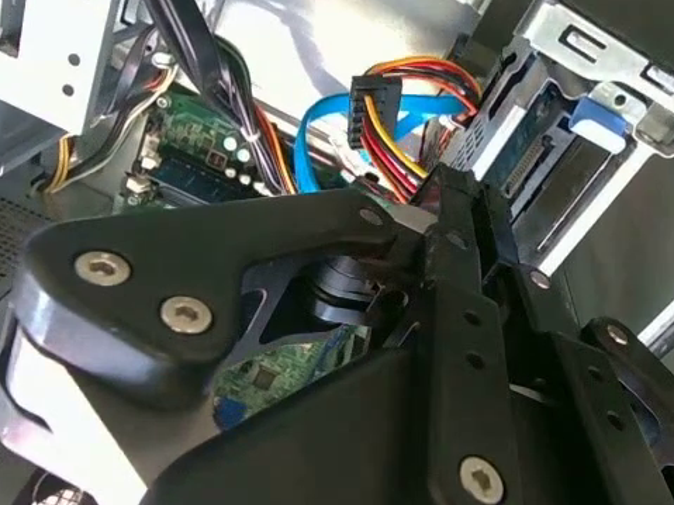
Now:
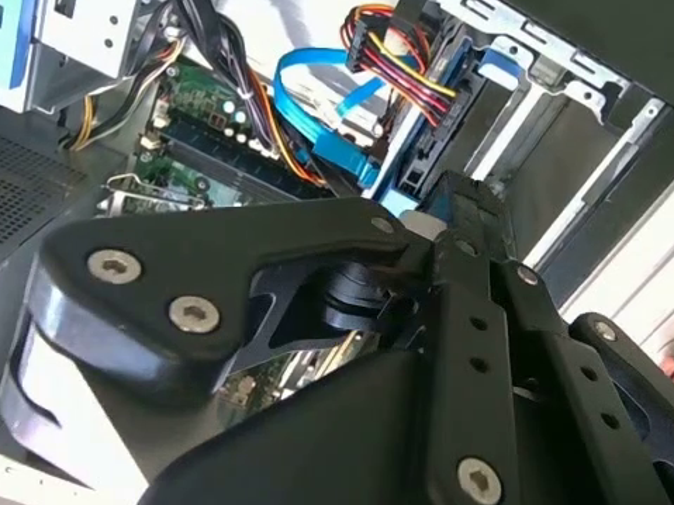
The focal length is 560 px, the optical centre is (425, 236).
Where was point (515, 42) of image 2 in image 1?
[625, 91]
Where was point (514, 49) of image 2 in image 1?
[621, 99]
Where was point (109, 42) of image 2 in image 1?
[68, 89]
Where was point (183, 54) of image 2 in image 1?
[176, 81]
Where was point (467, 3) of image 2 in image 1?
[568, 39]
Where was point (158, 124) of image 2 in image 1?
[147, 164]
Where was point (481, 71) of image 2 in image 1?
[573, 126]
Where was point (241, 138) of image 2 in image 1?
[245, 179]
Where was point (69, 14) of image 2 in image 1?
[13, 51]
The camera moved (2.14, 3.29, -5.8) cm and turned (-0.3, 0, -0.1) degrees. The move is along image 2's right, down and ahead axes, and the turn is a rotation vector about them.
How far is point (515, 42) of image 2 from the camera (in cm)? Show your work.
Match in image 1: (625, 91)
Lens distortion: small
With the camera's turn undone = (625, 91) rotated by (0.3, 0, 0.1) degrees = (626, 88)
Parallax in x = 626 - 515 = 111 px
Pixels from centre = 626 - 425 = 201 px
Depth = (focal length × move right - pixels from centre × move ahead) / parallax = (560 × 2.14 - 201 × (-5.8)) / 111 = (1198.4 - (-1165.8)) / 111 = 2364.2 / 111 = 21.3 cm
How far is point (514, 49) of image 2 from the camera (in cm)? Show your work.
Match in image 1: (621, 99)
Lens distortion: small
With the camera's turn undone = (621, 99) rotated by (0.3, 0, 0.1) degrees = (621, 96)
Parallax in x = 621 - 514 = 107 px
Pixels from centre = 621 - 425 = 196 px
Depth = (focal length × move right - pixels from centre × move ahead) / parallax = (560 × 2.14 - 196 × (-5.8)) / 107 = (1198.4 - (-1136.8)) / 107 = 2335.2 / 107 = 21.8 cm
